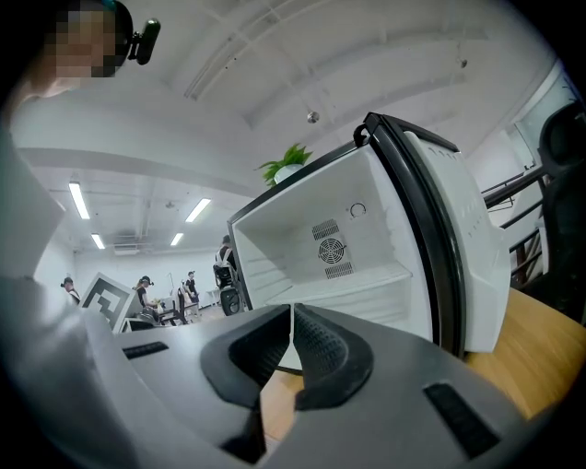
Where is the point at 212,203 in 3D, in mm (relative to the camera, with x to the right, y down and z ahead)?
(-2027, -788, 3158)

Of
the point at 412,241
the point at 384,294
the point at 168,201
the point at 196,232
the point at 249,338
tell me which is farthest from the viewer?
the point at 196,232

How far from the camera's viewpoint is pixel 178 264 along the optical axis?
3690mm

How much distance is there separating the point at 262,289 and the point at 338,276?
23.8 centimetres

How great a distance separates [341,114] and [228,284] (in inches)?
147.11

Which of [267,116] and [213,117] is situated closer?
[213,117]

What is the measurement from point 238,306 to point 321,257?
1682 mm

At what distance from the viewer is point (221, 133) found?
4.964 feet

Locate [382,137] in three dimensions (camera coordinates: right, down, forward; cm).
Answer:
(12.9, -13.9, 15.4)

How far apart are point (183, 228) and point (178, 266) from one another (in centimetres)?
129.6

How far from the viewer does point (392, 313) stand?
31.8cm

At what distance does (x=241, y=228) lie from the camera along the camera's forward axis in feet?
1.23

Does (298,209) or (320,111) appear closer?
(298,209)

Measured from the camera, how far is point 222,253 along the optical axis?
179.7 centimetres

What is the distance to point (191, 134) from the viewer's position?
112.3 cm

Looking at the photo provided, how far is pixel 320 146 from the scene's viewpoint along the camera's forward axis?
3.05 metres

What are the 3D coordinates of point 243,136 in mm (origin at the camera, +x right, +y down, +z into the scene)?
(-797, -1578, 1897)

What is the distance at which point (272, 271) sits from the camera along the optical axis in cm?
42.9

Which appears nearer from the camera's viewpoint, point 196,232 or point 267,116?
point 267,116

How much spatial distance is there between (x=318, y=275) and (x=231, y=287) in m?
1.64

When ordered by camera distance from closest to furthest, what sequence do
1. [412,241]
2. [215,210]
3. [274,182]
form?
[412,241], [274,182], [215,210]

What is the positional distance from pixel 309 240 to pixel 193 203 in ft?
11.85

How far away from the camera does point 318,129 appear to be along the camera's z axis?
254.9 centimetres
